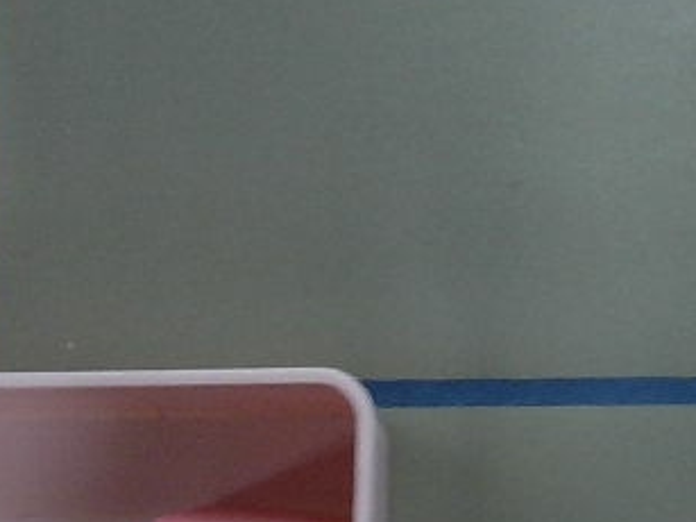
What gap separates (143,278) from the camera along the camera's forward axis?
15.66 inches

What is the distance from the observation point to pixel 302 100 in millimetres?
399

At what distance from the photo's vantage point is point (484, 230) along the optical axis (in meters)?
0.380

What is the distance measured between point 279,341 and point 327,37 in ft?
0.374

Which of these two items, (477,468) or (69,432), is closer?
(477,468)

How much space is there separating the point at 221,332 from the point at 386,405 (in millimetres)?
67

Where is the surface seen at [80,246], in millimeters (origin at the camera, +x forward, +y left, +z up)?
(404, 99, 5)

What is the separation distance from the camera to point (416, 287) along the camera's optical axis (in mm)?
380

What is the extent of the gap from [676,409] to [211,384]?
16.9cm

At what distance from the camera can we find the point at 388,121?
392mm

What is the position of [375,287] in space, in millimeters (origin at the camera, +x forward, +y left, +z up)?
(383, -10, -10)

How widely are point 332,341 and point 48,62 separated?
0.152 meters

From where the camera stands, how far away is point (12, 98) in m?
0.418

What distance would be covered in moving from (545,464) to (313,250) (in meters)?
0.114

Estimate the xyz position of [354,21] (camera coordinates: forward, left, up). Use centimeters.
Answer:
(40.0, -0.3, 8.8)

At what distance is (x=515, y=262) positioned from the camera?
37.6 cm

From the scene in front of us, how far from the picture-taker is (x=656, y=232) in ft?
1.211

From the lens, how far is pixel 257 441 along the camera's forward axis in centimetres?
37.7

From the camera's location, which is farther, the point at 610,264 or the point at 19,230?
the point at 19,230

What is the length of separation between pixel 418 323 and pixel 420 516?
0.069 m
